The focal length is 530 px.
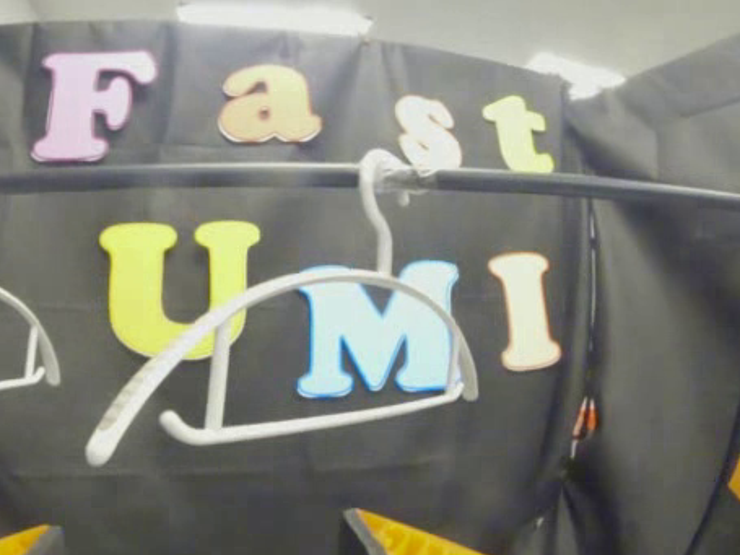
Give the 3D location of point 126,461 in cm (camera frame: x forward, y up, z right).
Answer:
(68.7, -32.8, -35.3)

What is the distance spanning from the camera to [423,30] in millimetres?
2332

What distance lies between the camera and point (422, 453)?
88.7 cm

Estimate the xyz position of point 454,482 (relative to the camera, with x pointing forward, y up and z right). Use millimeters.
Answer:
(926, -433, 188)

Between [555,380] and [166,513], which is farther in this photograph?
[555,380]

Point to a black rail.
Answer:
(277, 179)

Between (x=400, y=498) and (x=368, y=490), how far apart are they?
0.245 feet

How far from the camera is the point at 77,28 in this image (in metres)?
0.74

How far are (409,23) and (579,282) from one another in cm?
188.6

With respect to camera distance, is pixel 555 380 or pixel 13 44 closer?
pixel 13 44

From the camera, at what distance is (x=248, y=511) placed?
0.77m

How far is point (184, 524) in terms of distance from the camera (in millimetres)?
728

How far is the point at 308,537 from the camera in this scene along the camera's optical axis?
817 millimetres

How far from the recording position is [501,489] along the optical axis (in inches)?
38.61

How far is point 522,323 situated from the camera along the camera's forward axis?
0.98 metres

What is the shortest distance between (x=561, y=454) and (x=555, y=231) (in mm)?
524

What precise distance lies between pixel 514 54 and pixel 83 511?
9.653 ft
